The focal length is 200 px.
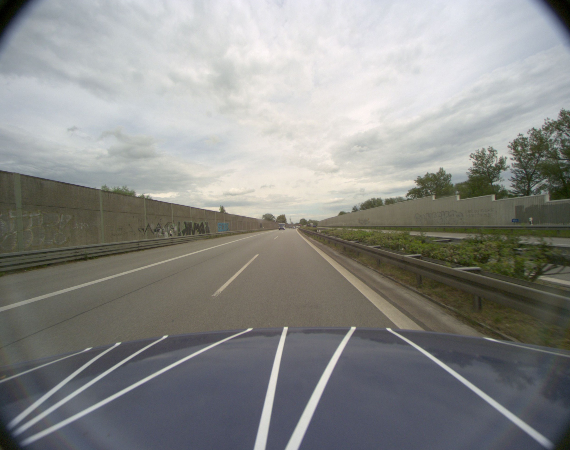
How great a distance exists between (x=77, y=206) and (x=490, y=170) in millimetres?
66612

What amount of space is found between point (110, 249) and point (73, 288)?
7030 millimetres

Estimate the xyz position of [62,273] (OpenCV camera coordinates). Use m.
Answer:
(-8.79, 1.82, 7.88)

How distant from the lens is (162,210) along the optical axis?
766 inches

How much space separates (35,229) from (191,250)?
284 inches

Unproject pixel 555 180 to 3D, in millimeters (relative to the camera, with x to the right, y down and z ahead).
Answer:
(43260, -7577, 32197)

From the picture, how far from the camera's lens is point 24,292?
5.58 meters

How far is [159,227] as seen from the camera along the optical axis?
744 inches

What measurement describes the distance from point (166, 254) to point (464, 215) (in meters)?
28.2

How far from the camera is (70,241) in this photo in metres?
11.2

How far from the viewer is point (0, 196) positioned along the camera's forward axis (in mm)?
8558

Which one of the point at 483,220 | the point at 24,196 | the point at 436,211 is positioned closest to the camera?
the point at 24,196

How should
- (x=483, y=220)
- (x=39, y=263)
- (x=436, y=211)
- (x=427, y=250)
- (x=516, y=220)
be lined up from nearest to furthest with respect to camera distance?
(x=427, y=250)
(x=39, y=263)
(x=516, y=220)
(x=483, y=220)
(x=436, y=211)

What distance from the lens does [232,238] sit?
2610 cm

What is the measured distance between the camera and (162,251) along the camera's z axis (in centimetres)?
1451

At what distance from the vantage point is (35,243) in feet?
31.7

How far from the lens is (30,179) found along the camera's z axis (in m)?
9.59

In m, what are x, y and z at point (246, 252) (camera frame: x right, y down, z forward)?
(-2.51, 1.59, 12.64)

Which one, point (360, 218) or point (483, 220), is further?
point (360, 218)

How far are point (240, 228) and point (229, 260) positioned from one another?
37.5 m

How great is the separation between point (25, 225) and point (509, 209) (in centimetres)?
3212

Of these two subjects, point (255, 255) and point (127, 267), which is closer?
point (127, 267)

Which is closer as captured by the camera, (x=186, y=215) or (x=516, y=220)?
(x=516, y=220)
